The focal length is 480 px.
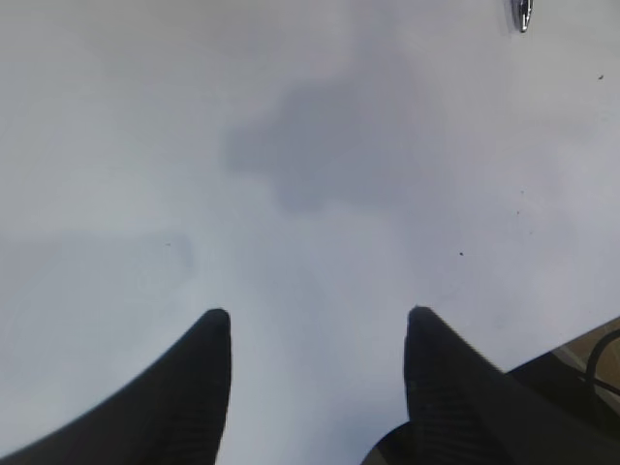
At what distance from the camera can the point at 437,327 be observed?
105 mm

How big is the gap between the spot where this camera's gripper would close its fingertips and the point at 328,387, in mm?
143

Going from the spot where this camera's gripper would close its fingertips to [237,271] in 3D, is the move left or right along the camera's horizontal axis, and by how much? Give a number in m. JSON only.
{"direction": "left", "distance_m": 0.040}

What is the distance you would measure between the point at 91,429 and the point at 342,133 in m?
0.21

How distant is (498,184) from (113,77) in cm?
21.3

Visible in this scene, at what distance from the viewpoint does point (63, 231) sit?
0.24m

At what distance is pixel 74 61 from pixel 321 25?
12.8 centimetres

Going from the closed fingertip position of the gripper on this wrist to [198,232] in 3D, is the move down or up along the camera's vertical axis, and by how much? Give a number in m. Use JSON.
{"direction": "up", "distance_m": 0.024}

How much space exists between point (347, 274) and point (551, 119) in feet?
0.48

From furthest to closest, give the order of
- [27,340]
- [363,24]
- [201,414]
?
1. [363,24]
2. [27,340]
3. [201,414]

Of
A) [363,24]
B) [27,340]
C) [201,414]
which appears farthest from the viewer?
[363,24]

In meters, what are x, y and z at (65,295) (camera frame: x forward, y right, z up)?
(0.237, -0.121, -0.039)

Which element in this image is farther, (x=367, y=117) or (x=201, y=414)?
(x=367, y=117)

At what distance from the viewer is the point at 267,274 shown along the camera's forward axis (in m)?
0.25

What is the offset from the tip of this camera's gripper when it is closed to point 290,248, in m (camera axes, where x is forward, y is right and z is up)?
(0.131, -0.013, 0.015)

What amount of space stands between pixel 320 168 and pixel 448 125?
7.6cm

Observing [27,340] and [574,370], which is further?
[574,370]

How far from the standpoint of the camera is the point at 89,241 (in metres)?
0.24

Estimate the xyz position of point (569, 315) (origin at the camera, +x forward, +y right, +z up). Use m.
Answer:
(0.269, 0.145, -0.055)

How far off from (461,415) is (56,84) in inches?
9.54

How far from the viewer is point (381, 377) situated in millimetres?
255

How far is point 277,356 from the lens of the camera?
249 mm

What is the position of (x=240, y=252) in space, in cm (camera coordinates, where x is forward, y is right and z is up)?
(24.9, -3.6, -1.9)

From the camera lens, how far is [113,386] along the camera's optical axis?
0.24 m

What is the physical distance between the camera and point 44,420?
233mm

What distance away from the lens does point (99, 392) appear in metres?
0.24

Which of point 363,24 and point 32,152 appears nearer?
point 32,152
